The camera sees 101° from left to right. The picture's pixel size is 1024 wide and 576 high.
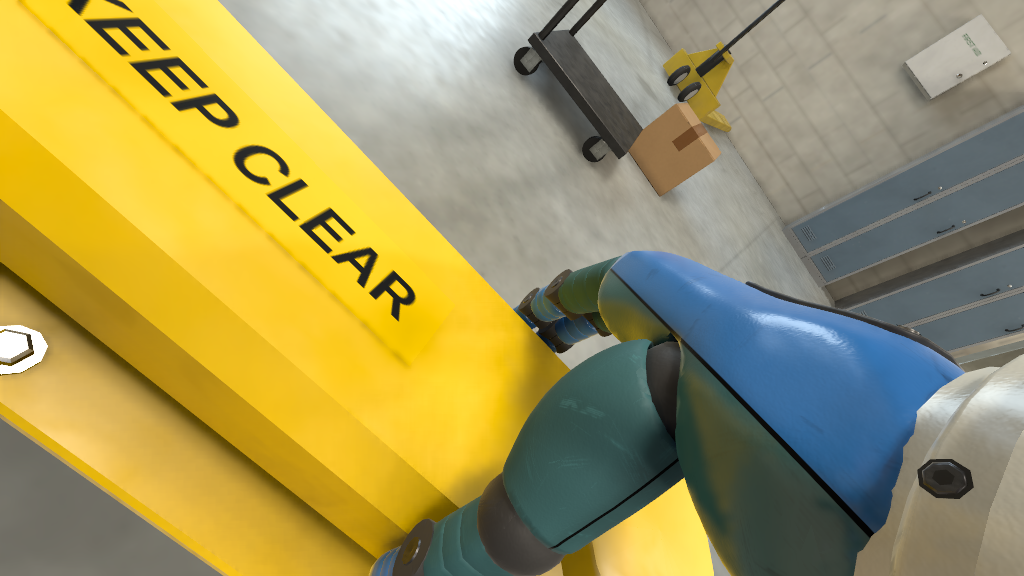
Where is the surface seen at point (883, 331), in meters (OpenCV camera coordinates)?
(0.055, 0.006, 0.064)

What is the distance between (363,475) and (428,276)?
0.237ft

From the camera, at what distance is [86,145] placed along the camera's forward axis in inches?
4.11

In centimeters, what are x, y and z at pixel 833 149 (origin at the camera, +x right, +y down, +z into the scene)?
(291.9, -125.8, 386.4)

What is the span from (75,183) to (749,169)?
4.998 metres

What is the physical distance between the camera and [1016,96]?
3185 millimetres

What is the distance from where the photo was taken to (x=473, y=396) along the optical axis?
0.150 m

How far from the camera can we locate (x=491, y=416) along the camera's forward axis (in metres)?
0.152

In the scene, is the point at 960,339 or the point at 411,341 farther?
the point at 960,339

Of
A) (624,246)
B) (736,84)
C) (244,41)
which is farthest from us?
(736,84)

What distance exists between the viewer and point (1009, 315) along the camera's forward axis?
3.136 meters

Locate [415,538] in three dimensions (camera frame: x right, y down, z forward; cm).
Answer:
(-2.6, 6.7, 11.4)

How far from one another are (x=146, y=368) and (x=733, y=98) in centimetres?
507.8

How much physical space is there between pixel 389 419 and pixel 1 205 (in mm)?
104

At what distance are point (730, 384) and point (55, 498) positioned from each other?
47.8cm

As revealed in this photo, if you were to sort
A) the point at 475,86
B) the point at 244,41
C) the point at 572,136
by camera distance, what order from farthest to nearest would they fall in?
the point at 572,136 > the point at 475,86 > the point at 244,41

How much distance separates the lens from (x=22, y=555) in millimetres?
299

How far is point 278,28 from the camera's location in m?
0.706

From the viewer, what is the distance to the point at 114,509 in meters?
0.338

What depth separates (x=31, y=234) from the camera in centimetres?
10.1

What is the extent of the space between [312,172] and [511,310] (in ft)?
0.309

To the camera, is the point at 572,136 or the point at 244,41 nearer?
the point at 244,41

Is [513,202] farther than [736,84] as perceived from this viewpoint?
No
